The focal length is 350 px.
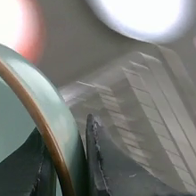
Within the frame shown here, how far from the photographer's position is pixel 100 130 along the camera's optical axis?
0.121 metres

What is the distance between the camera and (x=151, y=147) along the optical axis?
2.023 ft

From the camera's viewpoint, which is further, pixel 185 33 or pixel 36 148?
pixel 185 33

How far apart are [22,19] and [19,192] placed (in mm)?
503

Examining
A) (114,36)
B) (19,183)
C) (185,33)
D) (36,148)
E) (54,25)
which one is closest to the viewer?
(19,183)

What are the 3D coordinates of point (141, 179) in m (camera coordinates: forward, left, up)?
(0.082, -0.010, -0.019)

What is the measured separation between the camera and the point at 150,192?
0.241ft

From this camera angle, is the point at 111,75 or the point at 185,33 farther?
the point at 185,33

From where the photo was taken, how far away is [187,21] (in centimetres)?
70.0

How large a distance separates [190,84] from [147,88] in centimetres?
9.7

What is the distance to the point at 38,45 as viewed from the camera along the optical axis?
0.556m

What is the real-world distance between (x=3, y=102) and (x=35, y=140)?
66mm

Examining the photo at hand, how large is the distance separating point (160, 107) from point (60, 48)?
212 millimetres

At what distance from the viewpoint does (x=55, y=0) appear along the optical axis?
58.1cm

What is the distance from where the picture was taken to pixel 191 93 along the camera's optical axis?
0.673 m

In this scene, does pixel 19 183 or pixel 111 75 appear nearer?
pixel 19 183

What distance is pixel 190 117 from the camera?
66.4cm

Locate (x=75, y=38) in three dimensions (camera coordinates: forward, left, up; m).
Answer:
(0.586, 0.039, 0.101)

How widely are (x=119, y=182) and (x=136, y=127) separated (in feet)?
1.755

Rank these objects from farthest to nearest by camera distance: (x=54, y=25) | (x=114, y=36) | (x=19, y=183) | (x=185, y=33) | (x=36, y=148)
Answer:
1. (x=185, y=33)
2. (x=114, y=36)
3. (x=54, y=25)
4. (x=36, y=148)
5. (x=19, y=183)

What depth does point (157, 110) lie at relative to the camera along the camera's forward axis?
24.97 inches

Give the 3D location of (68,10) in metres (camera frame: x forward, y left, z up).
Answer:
(0.589, 0.051, 0.151)

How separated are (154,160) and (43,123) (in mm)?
532
